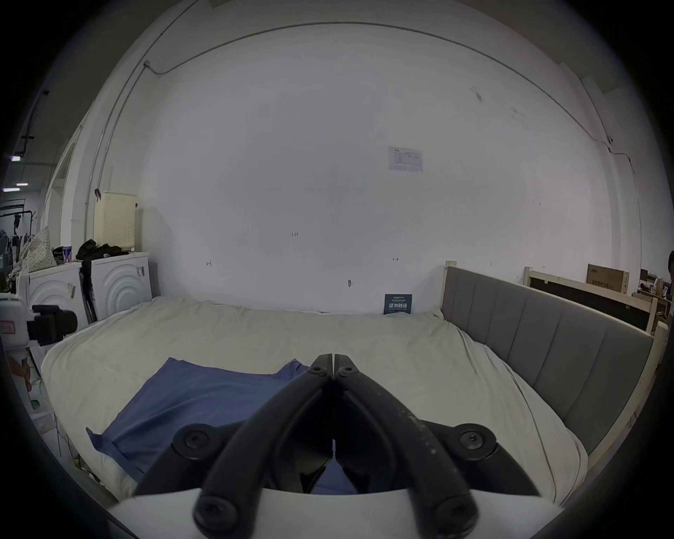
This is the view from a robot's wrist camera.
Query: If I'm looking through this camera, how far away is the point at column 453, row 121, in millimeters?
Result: 1012 millimeters
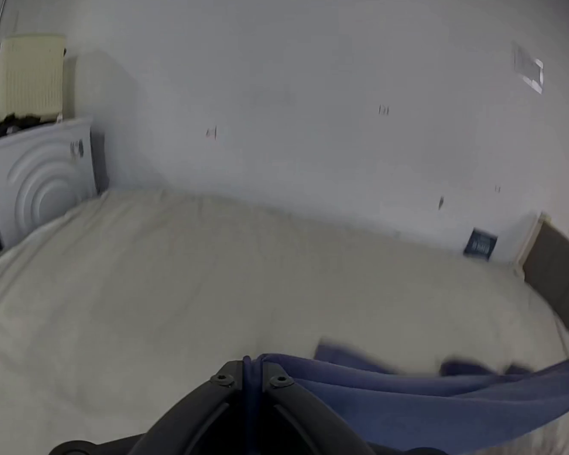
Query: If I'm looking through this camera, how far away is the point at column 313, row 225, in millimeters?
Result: 843 millimeters
